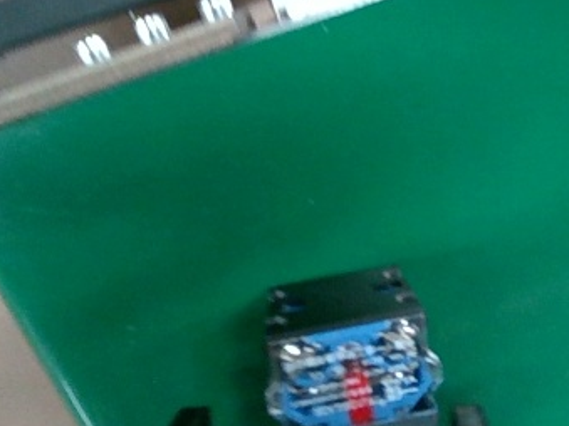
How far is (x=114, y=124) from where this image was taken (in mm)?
147

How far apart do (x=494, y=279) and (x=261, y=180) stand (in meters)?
0.063

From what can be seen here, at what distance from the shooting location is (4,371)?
24.3cm

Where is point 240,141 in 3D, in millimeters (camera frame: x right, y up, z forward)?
(-9, 16, 148)

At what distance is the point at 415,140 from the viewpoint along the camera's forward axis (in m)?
0.147

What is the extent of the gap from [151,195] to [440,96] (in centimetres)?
6.9

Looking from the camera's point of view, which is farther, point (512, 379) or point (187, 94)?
point (512, 379)

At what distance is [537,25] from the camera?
13.9 centimetres

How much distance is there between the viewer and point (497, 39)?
140 millimetres

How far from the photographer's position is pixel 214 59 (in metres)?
0.142

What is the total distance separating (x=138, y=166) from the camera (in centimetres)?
15.0

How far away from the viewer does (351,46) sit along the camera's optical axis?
14.1cm

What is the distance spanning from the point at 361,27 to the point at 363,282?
0.190ft

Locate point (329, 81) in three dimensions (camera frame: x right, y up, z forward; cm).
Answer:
(1.0, 2.9, 14.3)

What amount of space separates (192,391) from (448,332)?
0.066 meters

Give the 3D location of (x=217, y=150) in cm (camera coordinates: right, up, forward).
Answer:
(-1.5, 1.4, 14.9)

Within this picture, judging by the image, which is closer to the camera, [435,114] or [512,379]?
[435,114]

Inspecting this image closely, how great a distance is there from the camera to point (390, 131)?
14.7cm

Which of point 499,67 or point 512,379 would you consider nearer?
point 499,67

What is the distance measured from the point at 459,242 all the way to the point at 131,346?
0.084 m
